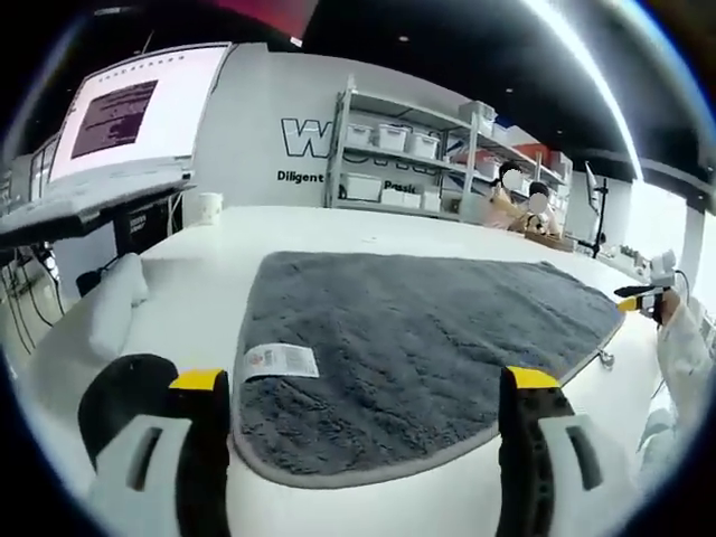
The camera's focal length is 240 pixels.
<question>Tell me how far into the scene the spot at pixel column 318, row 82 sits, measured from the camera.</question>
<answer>Around 210.4 centimeters</answer>
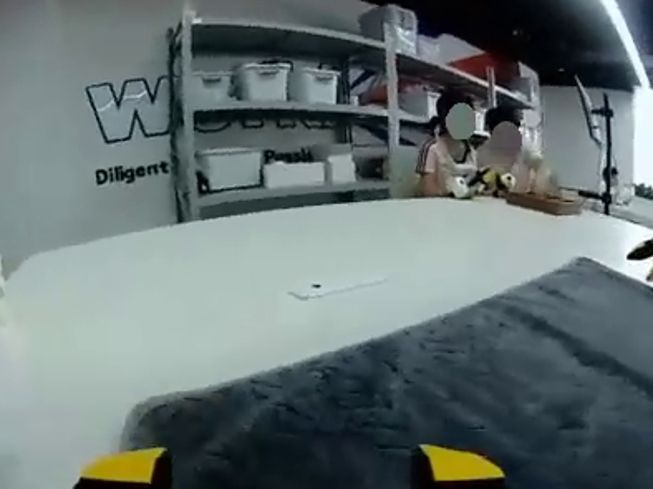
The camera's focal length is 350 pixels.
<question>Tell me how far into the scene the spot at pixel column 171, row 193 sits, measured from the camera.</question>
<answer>Around 201.2 centimeters</answer>
